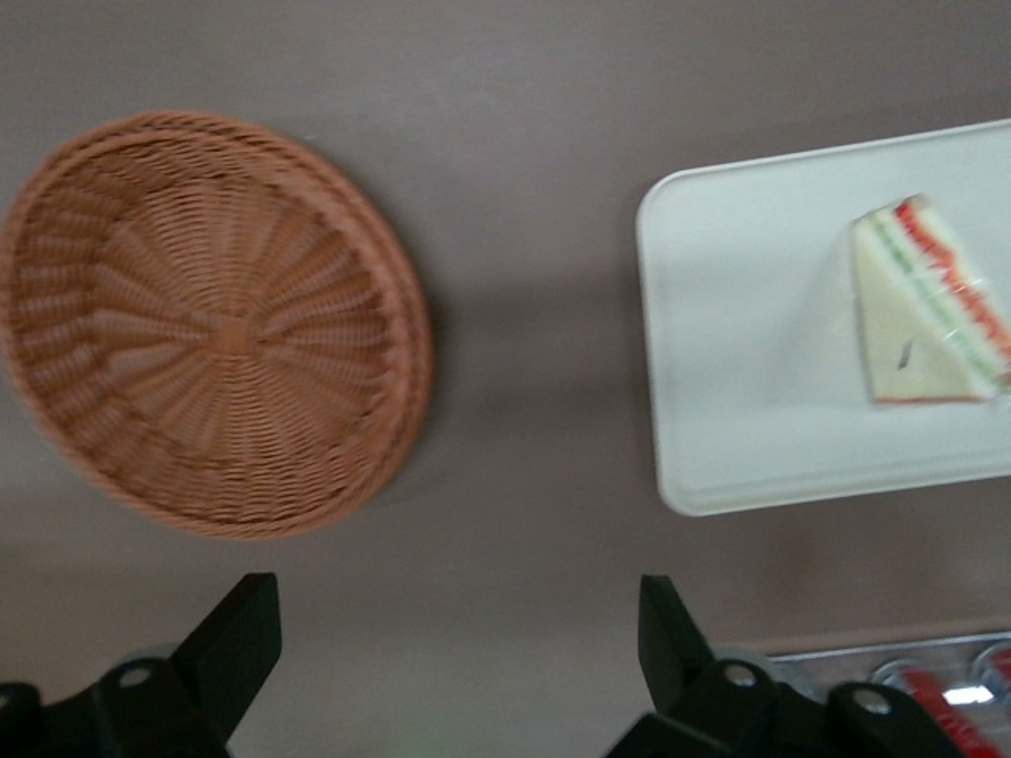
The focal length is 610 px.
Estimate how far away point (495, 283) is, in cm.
44.5
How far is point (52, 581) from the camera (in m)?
0.534
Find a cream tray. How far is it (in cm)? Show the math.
Position in the image: (744, 381)
Opposite edges: (814, 152), (859, 492)
Size in pixels = √((859 − 814)² + (492 − 152)²) = 343 px
Real size ≈ 26.8 cm
Depth = focal length × real size / size in pixels = 610 × 26.8 / 343 = 47.7 cm
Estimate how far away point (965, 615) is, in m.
0.535
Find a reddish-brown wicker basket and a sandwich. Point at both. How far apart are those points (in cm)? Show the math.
Reddish-brown wicker basket: at (206, 316), depth ≈ 44.5 cm
Sandwich: at (929, 303), depth ≈ 38.2 cm
Difference across the image ≈ 48.5 cm
Depth difference = 44.5 − 38.2 = 6.3 cm
Distance = √(difference across the image² + depth difference²) = √(48.5² + 6.3²) = 48.9 cm
